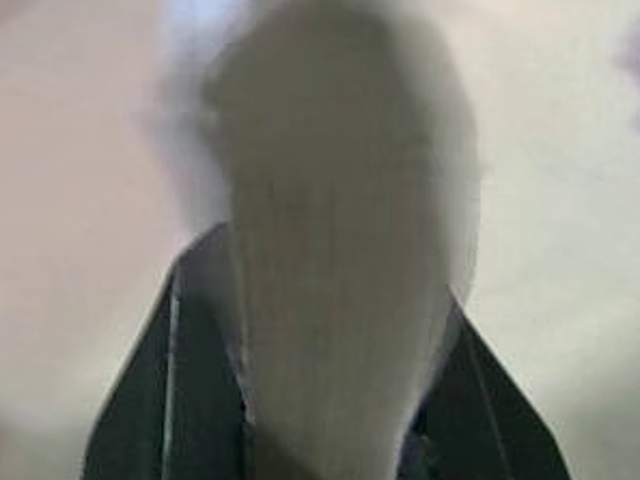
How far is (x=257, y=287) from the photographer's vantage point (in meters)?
0.069

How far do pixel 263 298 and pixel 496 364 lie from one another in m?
0.023

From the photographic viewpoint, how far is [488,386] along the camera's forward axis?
0.078 metres

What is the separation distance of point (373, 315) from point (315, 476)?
14 mm

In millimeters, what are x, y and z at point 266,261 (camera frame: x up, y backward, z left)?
(-2, -68, 4)

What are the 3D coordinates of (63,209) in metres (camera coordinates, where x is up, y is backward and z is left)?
(0.030, -0.870, 0.261)

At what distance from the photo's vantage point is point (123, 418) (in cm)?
7.1

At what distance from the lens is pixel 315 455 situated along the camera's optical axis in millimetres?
74

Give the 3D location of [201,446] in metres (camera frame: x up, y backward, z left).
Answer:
(-0.016, -0.068, 0.009)

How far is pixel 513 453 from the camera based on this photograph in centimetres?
7.4

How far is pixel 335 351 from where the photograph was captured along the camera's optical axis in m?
0.071

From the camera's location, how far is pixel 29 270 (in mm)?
848

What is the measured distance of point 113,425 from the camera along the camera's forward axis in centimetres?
7.1

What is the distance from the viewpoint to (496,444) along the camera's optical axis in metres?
0.074
